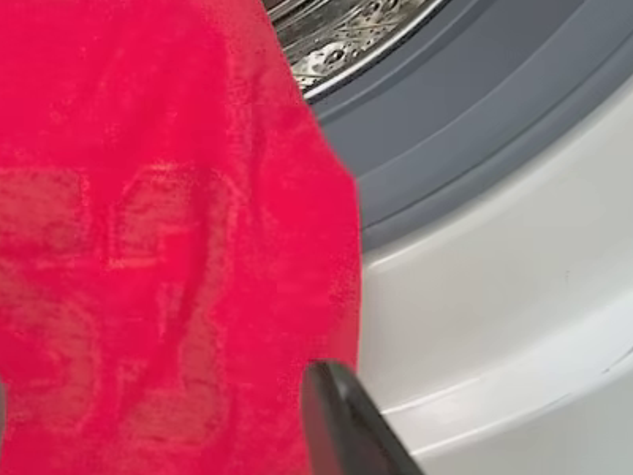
Input: Of the clothes near (26, 222) and the surface at (464, 285), is the latter farther from the camera?
Output: Yes.
Input: How far is the surface at (97, 399) from me, looking through this camera (cm)?
Output: 18.4
Input: So how far is the clothes near (26, 222) from the surface at (97, 399) (cm)?
Output: 4.7
